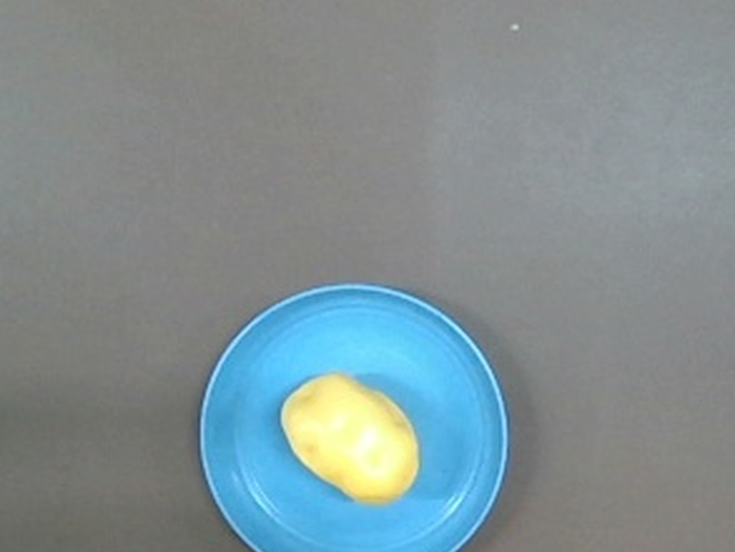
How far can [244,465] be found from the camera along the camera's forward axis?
2.103 ft

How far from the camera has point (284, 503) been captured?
64.0cm

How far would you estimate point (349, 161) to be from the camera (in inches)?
25.09

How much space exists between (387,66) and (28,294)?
27.8 centimetres

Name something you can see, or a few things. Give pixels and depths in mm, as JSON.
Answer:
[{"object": "potato", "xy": [347, 437], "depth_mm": 589}]

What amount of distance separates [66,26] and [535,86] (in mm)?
302

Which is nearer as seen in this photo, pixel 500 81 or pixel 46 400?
pixel 500 81

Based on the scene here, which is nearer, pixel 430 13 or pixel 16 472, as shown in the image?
pixel 430 13

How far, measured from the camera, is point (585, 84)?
24.25 inches

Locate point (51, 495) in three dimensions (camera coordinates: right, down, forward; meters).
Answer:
(-0.210, 0.148, 0.670)

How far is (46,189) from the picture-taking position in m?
0.66

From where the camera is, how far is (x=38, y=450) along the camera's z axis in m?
0.67

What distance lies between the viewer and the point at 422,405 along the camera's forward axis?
625 millimetres

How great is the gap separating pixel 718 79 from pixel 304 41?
0.26m

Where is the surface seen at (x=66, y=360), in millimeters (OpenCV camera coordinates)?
(-196, 57, 666)

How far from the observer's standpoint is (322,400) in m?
0.60

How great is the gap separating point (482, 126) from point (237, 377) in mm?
225
